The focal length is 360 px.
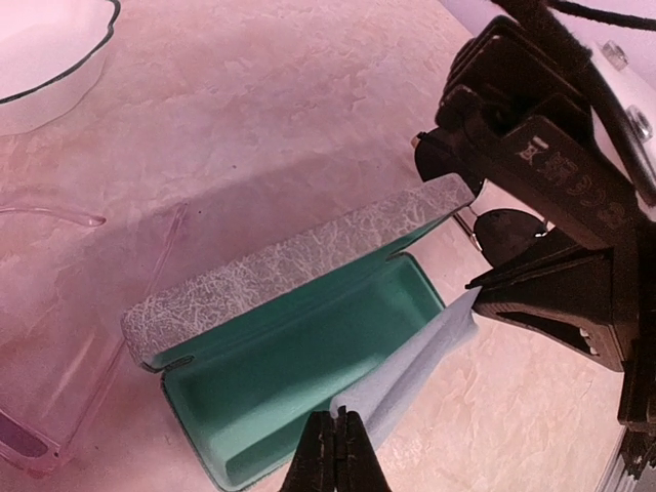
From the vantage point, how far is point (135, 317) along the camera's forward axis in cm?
9.1

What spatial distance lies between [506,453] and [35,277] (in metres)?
0.32

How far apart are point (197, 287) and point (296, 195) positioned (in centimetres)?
13.3

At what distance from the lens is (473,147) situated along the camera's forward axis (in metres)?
0.06

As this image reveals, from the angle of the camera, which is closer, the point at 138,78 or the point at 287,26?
the point at 138,78

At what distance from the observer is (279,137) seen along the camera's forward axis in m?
0.24

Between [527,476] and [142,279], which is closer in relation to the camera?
[142,279]

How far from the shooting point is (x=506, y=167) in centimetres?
6.0

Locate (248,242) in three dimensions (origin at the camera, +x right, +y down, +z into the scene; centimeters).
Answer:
(-4.5, -0.2, 20.1)

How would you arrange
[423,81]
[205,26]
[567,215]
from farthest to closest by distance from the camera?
1. [423,81]
2. [205,26]
3. [567,215]

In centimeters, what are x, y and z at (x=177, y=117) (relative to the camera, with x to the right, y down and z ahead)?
(-9.9, -8.4, 21.3)

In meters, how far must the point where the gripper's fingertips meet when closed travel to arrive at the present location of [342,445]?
0.02

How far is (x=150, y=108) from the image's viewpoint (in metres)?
0.21

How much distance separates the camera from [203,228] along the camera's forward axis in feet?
0.64

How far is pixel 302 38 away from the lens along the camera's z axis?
0.29 m

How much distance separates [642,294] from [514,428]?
19.6 cm

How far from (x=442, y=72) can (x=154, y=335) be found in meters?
0.39

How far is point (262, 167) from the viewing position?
0.731ft

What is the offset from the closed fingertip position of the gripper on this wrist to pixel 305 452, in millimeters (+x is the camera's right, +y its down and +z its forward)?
(-6, -5, -23)

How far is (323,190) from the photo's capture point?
0.23 meters

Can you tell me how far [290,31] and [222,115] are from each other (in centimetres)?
13.1

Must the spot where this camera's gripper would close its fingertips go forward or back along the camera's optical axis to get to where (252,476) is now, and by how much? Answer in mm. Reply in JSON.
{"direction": "forward", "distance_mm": 48}

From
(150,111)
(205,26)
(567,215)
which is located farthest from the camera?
(205,26)

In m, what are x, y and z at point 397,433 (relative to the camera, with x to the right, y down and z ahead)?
(0.040, 0.109, 0.190)

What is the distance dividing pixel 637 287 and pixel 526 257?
5.4 cm

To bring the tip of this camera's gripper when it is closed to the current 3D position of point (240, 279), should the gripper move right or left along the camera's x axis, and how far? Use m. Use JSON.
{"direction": "left", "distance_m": 0.028}

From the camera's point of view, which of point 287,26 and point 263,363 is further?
point 287,26
